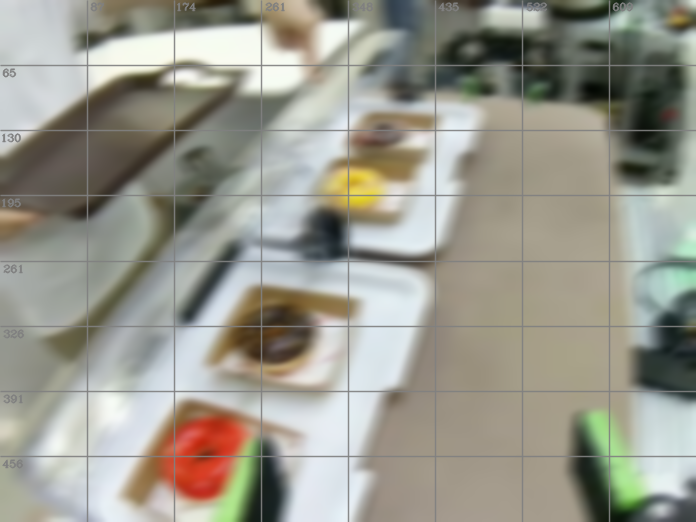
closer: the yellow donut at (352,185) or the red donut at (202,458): the red donut
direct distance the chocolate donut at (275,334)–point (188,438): 0.16 m
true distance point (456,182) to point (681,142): 1.91 m
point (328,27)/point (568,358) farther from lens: point (328,27)
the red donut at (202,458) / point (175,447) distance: 0.03 m
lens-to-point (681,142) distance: 2.12 m
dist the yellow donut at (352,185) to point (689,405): 0.61 m
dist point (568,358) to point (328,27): 1.43 m
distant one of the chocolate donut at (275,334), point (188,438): the chocolate donut at (275,334)
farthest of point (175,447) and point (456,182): point (456,182)
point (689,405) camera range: 0.67 m
